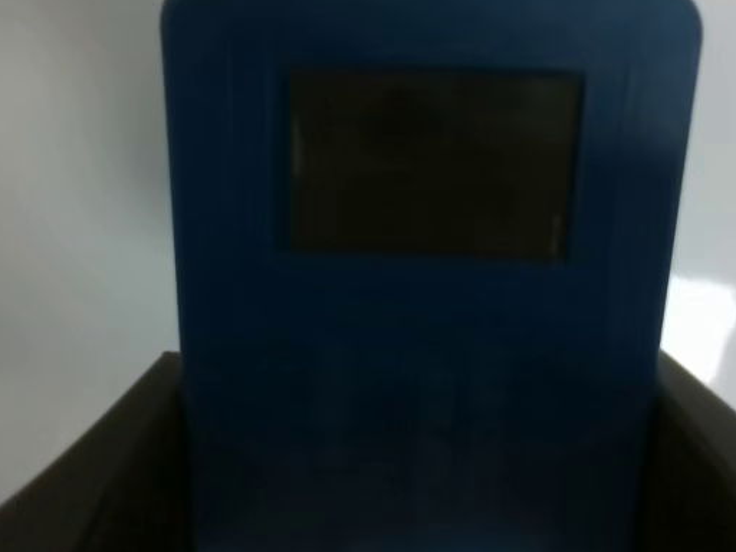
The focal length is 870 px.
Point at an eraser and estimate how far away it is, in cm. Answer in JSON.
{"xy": [433, 272], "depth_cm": 9.2}
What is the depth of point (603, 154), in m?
0.089
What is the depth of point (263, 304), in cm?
9.3
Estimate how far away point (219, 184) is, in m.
0.089
